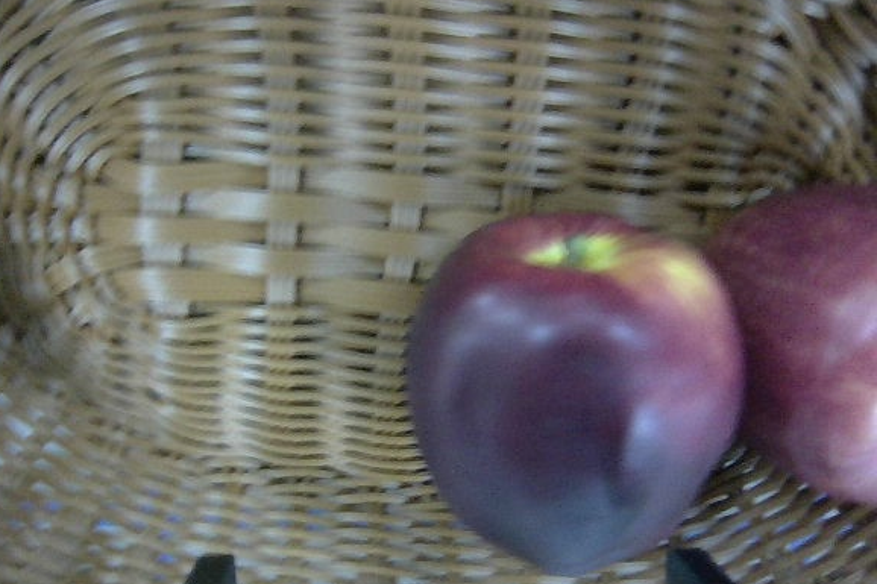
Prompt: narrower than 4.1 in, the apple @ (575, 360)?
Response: yes

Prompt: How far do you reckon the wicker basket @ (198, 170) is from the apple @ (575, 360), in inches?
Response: approx. 4.6 in

